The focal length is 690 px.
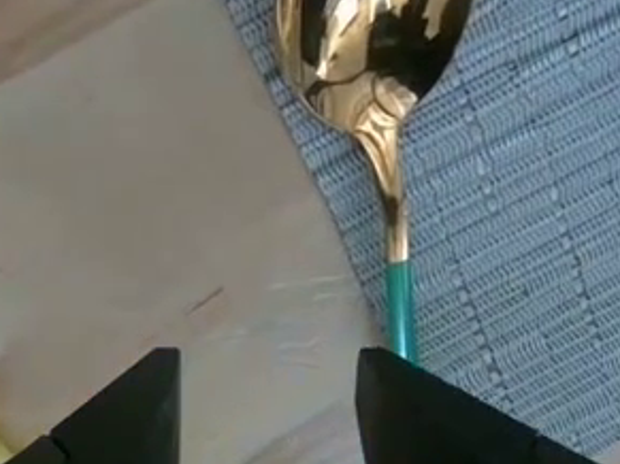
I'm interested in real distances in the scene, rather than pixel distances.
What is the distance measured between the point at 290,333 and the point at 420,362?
3.4 centimetres

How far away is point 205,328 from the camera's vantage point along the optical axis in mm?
145

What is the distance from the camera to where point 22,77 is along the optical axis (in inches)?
4.60

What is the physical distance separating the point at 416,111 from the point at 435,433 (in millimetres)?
79

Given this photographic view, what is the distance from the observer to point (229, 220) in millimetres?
138

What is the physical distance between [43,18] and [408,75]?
2.55 inches

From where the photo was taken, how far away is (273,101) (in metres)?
0.133

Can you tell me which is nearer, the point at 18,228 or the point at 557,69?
the point at 18,228

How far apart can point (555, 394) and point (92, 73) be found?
13.6cm

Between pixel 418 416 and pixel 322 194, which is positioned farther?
pixel 322 194

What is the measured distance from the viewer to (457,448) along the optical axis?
74mm

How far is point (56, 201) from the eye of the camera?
4.96 inches

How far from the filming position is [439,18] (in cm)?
12.5

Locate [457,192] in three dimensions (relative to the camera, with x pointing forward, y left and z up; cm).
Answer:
(15.3, -3.0, 0.8)

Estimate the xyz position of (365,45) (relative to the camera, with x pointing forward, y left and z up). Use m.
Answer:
(0.122, -0.009, 0.032)

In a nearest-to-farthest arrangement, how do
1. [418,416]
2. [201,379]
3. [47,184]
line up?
[418,416] < [47,184] < [201,379]

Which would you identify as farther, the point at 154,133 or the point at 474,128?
the point at 474,128

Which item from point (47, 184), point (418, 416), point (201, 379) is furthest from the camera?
point (201, 379)

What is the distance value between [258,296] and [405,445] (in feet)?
0.212

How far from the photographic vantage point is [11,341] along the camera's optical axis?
13.2cm

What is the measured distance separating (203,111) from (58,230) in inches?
1.42

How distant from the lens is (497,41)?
0.143 m

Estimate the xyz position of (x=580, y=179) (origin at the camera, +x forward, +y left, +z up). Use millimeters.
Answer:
(160, -58, 11)
